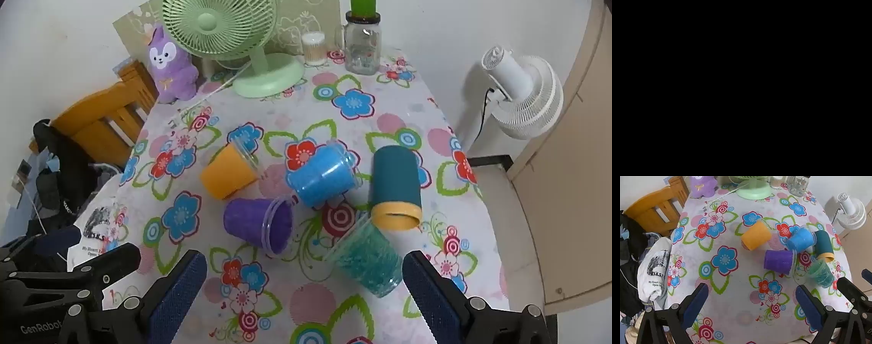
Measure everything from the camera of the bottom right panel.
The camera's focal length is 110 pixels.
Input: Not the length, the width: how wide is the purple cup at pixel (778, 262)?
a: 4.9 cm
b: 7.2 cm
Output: b
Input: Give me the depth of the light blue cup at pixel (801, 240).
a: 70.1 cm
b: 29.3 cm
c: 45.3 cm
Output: b
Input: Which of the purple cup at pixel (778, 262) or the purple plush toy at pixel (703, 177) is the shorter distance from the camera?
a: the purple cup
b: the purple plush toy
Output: a
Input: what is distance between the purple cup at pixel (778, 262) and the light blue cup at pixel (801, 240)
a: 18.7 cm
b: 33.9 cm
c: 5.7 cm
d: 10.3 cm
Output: d
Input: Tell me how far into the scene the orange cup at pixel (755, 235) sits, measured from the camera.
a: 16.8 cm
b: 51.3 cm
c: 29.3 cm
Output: c
